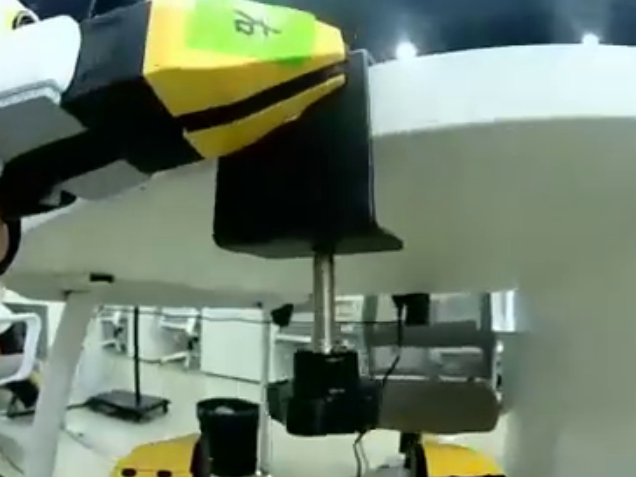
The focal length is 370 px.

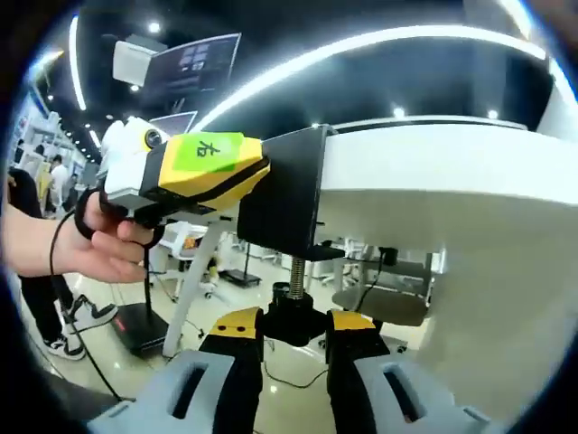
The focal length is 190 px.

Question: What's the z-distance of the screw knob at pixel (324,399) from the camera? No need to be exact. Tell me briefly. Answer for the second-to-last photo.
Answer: Somewhere near 102 mm.

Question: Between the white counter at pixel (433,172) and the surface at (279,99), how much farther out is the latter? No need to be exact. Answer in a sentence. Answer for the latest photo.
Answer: I'd say 2805 mm.

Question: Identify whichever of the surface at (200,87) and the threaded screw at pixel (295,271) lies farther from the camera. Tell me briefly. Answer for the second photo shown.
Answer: Probably the surface at (200,87).

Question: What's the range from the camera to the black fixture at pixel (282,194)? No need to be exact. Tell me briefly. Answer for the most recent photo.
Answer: Approximately 79 mm.

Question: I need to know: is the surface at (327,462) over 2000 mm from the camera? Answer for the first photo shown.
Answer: no

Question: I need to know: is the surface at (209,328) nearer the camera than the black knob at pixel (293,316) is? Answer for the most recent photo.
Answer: no

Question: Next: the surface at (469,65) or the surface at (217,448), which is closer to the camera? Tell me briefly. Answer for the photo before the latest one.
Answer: Should be the surface at (469,65).

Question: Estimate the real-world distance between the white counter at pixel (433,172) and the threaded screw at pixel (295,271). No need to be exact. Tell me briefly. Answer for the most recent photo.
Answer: ~77 mm

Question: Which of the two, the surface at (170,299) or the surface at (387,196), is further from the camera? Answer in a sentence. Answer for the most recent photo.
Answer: The surface at (170,299) is farther.

